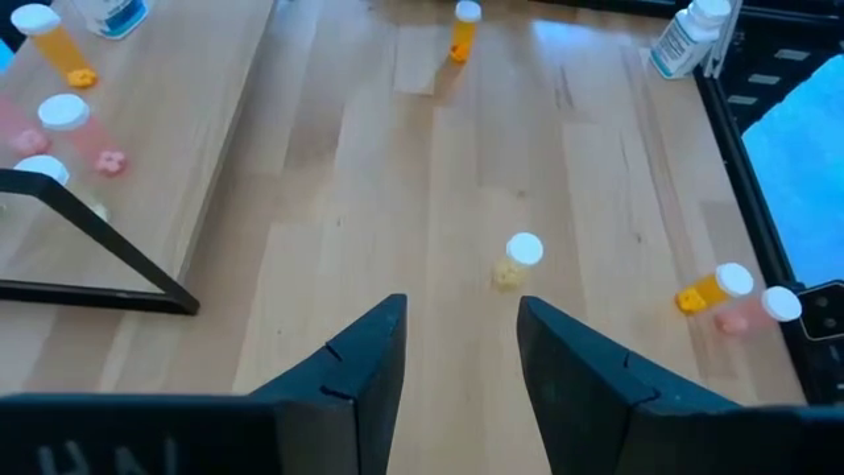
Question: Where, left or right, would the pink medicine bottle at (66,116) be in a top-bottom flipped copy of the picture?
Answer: left

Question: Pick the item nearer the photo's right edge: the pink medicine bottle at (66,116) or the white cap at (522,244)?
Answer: the white cap

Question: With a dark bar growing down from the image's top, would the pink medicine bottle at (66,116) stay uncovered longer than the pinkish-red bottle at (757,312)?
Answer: no

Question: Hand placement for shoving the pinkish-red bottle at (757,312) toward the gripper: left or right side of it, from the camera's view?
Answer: right

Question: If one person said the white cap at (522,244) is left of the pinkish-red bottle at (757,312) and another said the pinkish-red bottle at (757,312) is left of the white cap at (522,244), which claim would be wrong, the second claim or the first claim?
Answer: the second claim

